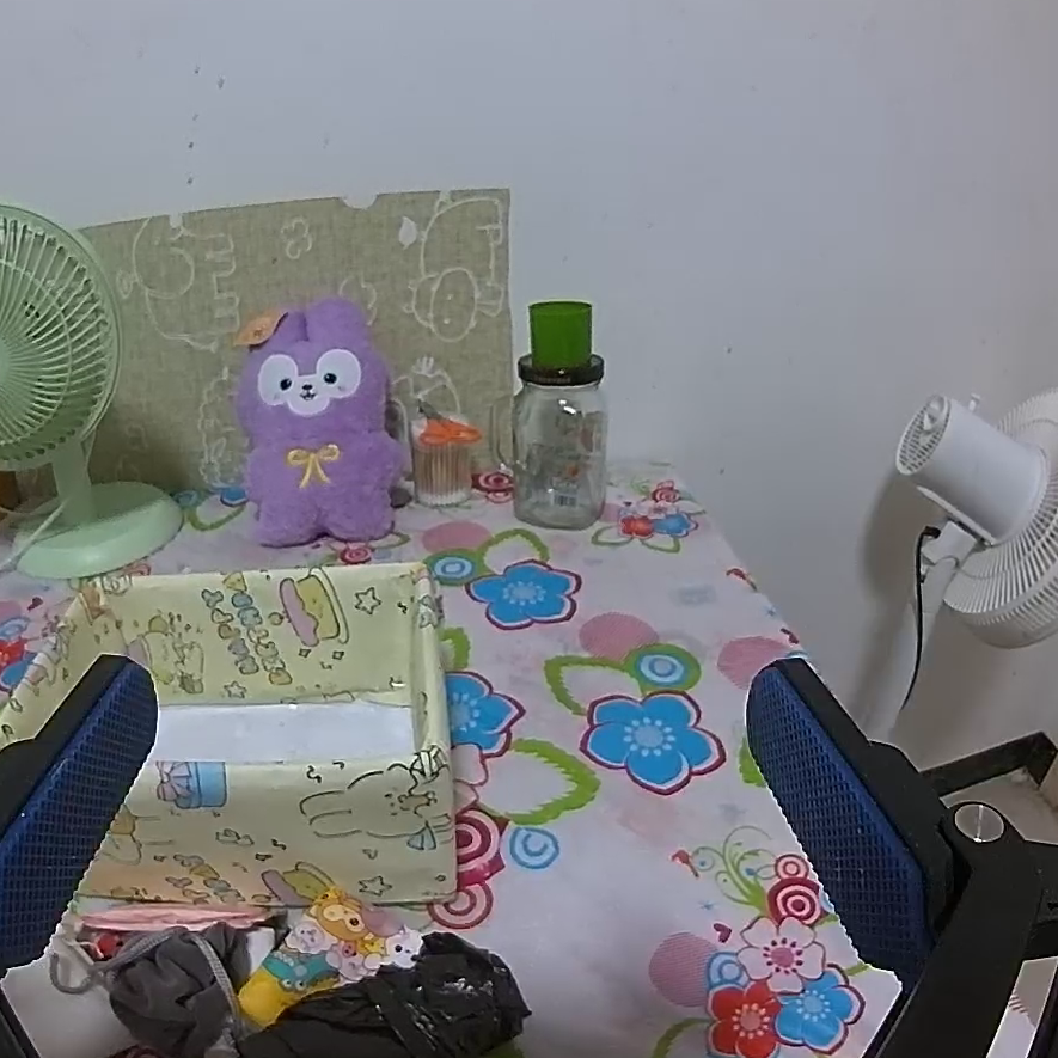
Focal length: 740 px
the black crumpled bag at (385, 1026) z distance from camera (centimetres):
19
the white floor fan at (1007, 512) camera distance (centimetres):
58
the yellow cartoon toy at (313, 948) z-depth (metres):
0.23
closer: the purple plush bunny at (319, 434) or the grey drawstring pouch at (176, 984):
grey drawstring pouch
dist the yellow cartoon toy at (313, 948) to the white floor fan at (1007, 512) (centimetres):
71
